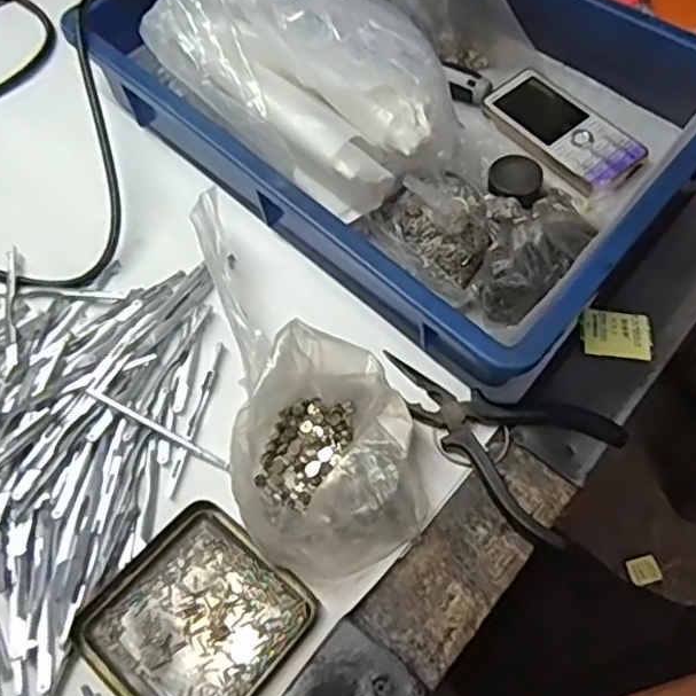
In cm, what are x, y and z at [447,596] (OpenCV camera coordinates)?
(5.5, 13.7, 38.8)

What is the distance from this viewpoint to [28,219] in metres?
0.523

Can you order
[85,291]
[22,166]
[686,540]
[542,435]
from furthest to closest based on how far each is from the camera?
[686,540]
[22,166]
[85,291]
[542,435]

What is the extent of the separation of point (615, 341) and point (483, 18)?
0.908 feet

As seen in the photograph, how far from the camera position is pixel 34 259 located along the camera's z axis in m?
0.507

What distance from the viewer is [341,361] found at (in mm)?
403

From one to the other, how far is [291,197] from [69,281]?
0.567ft

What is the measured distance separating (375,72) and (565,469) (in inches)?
10.87

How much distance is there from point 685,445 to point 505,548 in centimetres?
86.3

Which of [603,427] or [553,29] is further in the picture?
[553,29]

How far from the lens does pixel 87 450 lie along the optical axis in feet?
1.405

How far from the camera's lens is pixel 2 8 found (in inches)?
25.59

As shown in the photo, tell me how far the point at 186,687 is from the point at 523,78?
1.556 ft

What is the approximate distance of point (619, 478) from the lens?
110.9 cm

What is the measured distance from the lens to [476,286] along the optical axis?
461 millimetres

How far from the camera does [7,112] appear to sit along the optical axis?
0.568 m

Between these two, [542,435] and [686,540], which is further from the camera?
[686,540]

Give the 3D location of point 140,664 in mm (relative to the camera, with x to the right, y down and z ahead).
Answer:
(-106, 163, 372)

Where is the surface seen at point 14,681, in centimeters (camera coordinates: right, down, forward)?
(-17.0, 17.0, 37.2)

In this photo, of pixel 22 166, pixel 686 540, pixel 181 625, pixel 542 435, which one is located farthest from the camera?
pixel 686 540

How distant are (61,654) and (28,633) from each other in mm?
21

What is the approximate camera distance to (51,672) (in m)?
0.375

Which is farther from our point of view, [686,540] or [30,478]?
[686,540]
